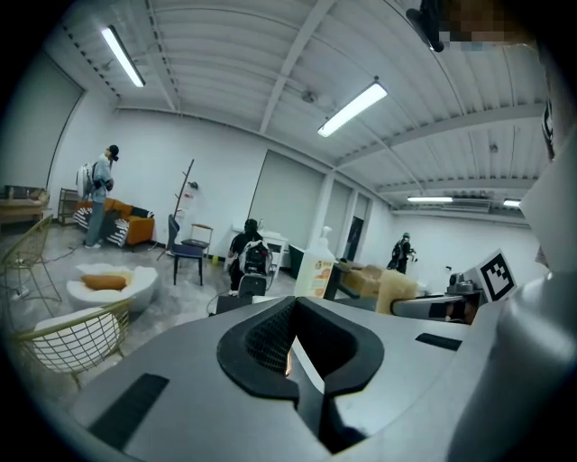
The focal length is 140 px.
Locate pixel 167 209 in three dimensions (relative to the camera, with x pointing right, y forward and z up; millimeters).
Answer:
(-2424, 2090, 371)

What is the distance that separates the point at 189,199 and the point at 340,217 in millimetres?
3619

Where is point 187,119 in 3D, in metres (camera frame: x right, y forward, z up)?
(-2.219, 2.006, 2.324)

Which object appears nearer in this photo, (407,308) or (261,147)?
(407,308)

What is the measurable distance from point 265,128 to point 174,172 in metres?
2.004

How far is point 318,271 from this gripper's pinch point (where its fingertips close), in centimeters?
34.2

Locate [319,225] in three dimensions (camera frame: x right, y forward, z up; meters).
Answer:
(0.675, 3.388, 0.096)

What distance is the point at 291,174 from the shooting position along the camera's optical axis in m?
3.117

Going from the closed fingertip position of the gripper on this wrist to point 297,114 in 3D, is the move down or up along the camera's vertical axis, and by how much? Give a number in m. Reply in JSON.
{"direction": "up", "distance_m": 2.069}

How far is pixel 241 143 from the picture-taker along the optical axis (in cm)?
255.5

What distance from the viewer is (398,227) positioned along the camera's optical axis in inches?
173.30

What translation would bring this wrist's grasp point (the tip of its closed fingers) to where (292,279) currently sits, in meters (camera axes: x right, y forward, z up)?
(-0.010, 2.604, -0.982)

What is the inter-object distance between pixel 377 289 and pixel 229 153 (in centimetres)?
405.1

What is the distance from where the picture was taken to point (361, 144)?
2.328 m

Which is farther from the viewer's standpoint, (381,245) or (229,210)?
(381,245)

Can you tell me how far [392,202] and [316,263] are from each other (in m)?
5.202

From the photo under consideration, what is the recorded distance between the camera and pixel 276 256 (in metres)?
2.526

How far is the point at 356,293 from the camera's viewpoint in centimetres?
41.1

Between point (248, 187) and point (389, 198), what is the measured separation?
4.446 m

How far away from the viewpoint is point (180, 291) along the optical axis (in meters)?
1.287

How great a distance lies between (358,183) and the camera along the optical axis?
12.318 ft

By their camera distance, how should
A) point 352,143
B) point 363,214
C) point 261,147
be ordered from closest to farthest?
point 352,143, point 261,147, point 363,214

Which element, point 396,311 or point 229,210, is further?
point 229,210

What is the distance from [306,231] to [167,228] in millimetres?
3072

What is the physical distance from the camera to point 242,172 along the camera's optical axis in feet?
8.672

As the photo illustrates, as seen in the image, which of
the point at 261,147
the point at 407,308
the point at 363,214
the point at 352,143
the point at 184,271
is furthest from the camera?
the point at 363,214

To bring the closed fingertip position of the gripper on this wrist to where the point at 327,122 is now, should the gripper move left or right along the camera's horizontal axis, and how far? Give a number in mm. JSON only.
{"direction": "right", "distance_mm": 491}
